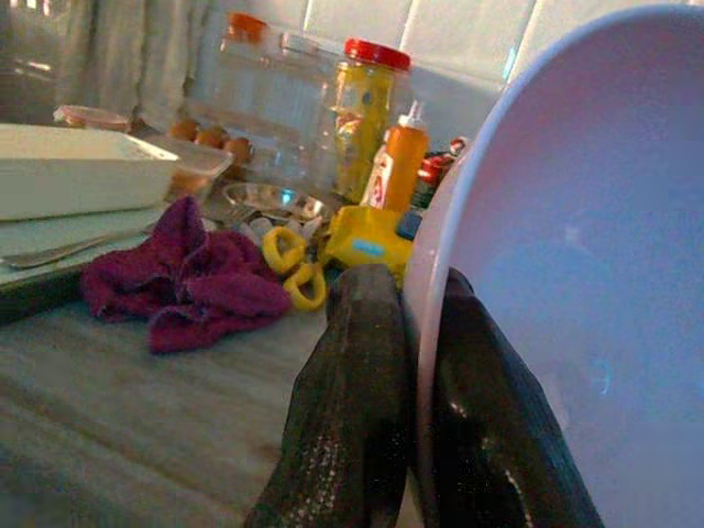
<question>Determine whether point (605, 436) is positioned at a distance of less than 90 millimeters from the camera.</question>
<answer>no</answer>
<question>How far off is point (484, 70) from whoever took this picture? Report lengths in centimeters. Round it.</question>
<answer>approximately 68 centimeters</answer>
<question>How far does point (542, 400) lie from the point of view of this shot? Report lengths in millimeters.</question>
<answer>approximately 61 millimeters</answer>
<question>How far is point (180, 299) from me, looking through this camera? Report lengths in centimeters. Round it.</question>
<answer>approximately 27 centimeters</answer>
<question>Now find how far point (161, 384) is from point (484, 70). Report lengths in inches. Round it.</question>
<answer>approximately 26 inches</answer>
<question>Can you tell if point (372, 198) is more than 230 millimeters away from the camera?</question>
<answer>yes</answer>
